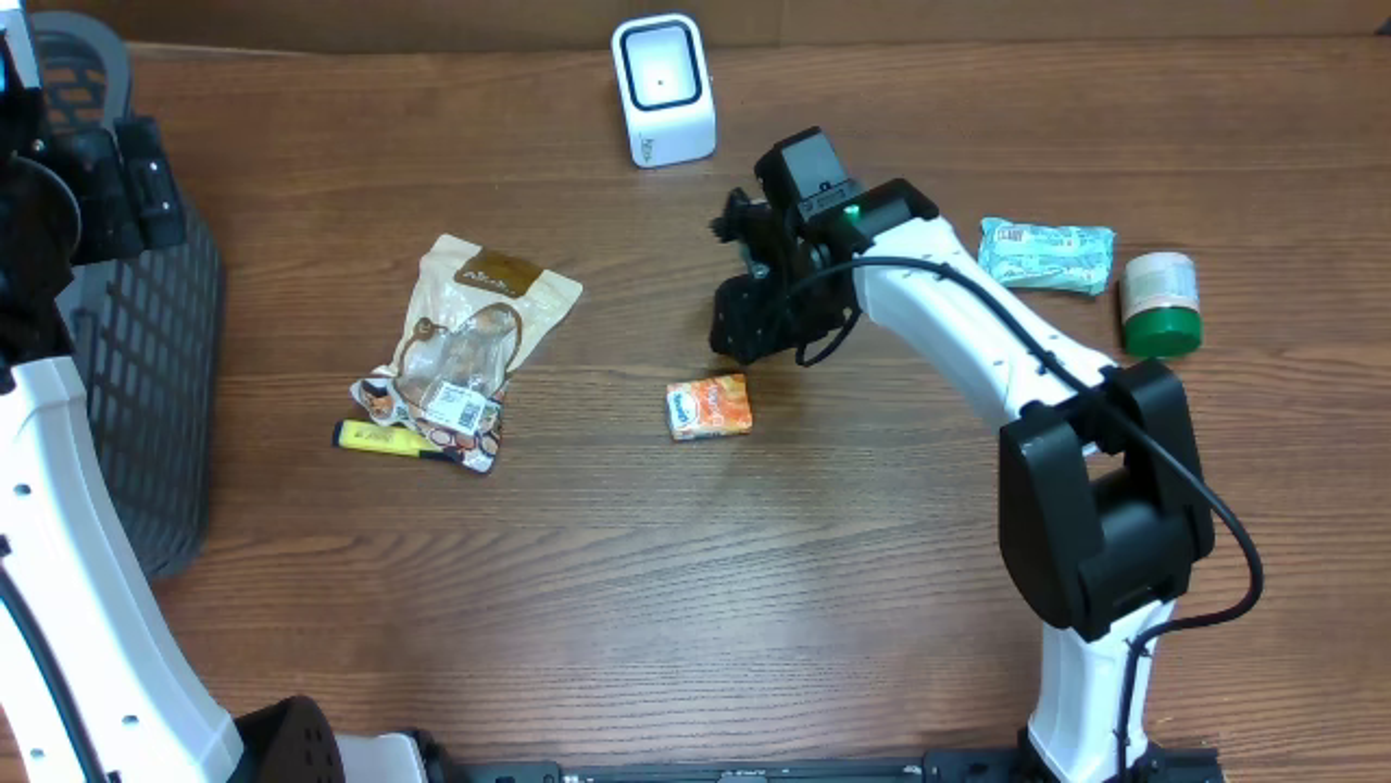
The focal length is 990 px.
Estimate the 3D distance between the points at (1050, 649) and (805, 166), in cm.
36.2
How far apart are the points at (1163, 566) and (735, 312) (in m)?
0.381
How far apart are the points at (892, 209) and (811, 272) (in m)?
0.067
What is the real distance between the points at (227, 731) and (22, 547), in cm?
11.0
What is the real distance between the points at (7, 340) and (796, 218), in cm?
50.7
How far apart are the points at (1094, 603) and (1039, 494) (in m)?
0.074
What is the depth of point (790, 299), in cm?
76.4
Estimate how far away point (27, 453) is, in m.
0.345
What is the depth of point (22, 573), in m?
0.347
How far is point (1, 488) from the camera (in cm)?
34.4
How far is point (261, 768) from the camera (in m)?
0.394
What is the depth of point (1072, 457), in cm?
48.3
